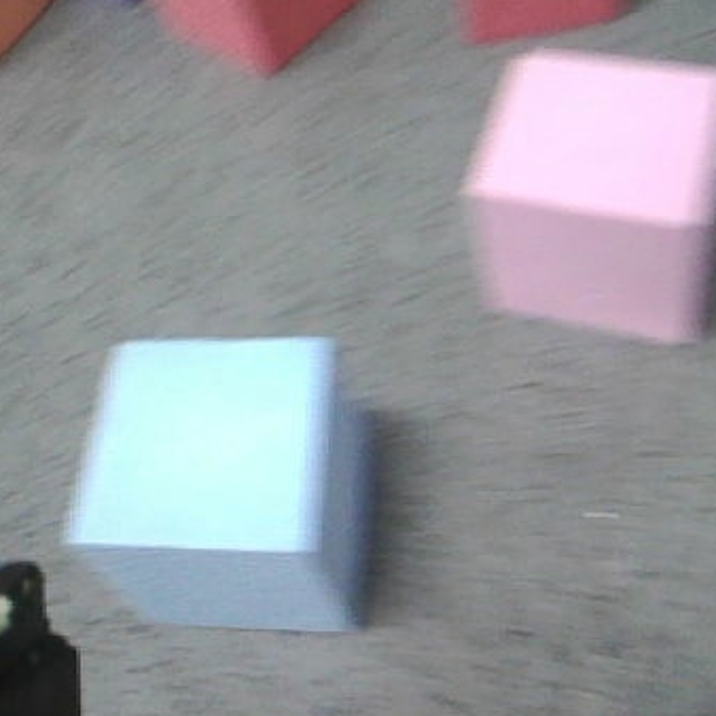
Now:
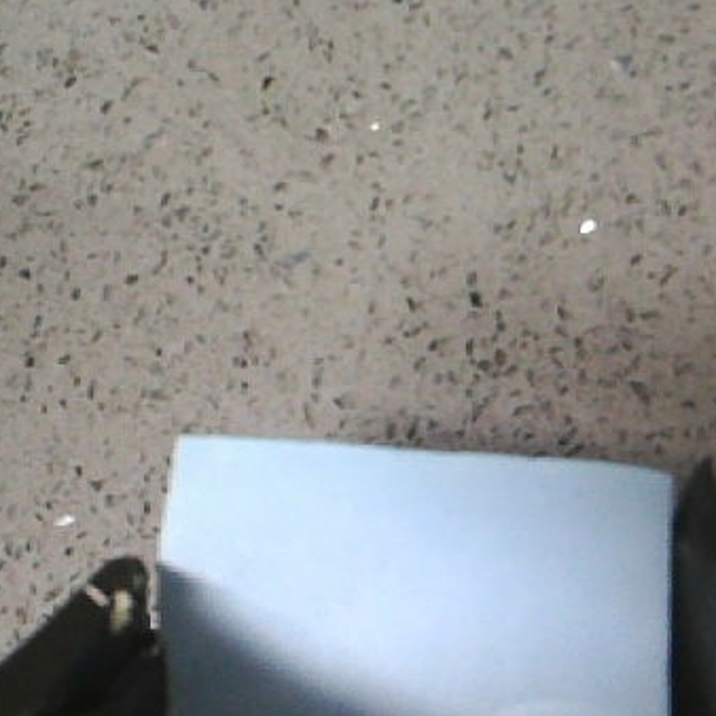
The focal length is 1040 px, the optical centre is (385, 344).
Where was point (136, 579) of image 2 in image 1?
on the gripper
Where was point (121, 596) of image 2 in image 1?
on the gripper
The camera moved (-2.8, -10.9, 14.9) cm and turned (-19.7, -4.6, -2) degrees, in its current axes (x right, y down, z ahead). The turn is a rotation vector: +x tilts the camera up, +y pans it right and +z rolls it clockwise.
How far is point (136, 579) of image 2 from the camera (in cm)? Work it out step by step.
In image 1: it moves with the camera, so can't triangulate
Estimated depth ≈ 10.7 cm
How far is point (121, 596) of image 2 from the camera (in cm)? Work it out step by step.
In image 1: it moves with the camera, so can't triangulate
Estimated depth ≈ 10.2 cm
